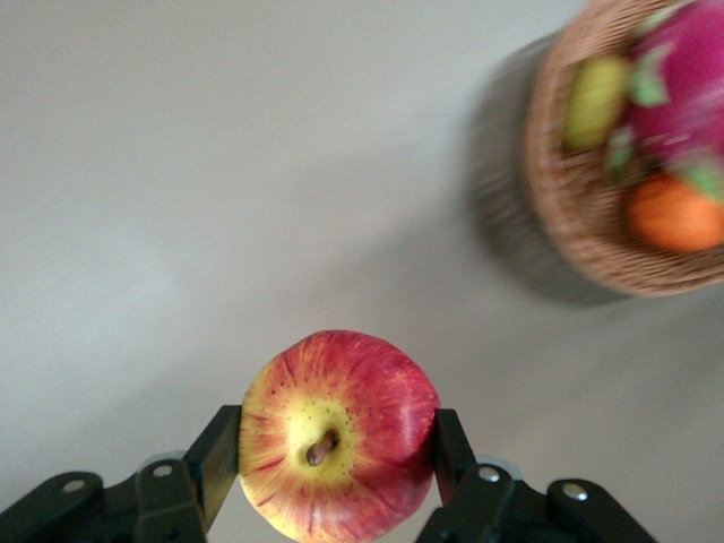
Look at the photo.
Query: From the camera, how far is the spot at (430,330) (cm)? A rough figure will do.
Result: Around 38 centimeters
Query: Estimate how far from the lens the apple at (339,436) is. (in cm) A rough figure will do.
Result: Around 14 centimeters
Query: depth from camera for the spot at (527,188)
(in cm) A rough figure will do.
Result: Around 38 centimeters
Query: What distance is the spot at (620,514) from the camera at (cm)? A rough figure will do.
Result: Around 10 centimeters
